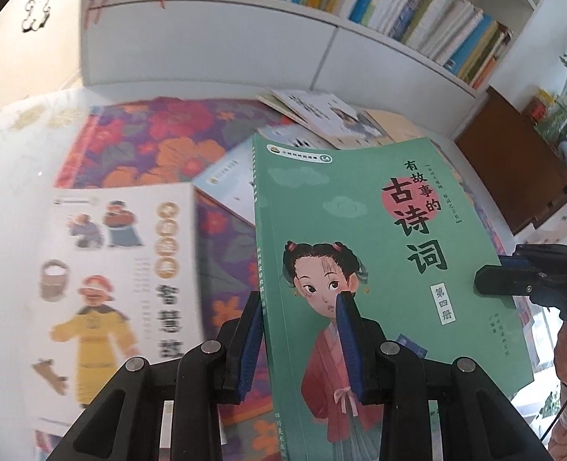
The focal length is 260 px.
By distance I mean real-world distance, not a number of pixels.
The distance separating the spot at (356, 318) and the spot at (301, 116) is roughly 13.9 inches.
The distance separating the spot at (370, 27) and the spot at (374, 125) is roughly 9.3 inches.
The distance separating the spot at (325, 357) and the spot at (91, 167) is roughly 12.3 inches.
